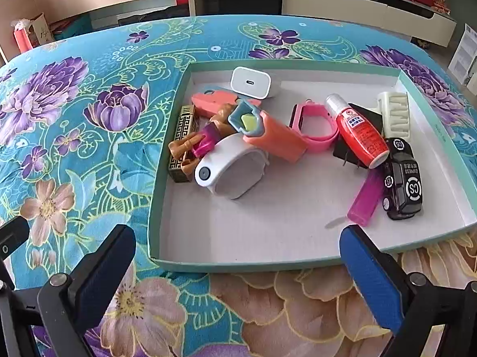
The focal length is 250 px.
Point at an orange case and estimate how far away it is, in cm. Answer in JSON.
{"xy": [272, 137], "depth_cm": 16.5}
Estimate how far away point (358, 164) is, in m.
0.21
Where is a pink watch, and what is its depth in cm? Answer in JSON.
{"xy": [315, 126], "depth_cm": 24.9}
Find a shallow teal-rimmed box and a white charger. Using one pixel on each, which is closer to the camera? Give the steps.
Shallow teal-rimmed box: at (440, 128), depth ≈ 21.4 cm
White charger: at (251, 82), depth ≈ 24.7 cm
Comparison: 21.4 < 24.7
Closer: shallow teal-rimmed box
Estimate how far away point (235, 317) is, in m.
0.14
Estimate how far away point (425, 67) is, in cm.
34.1
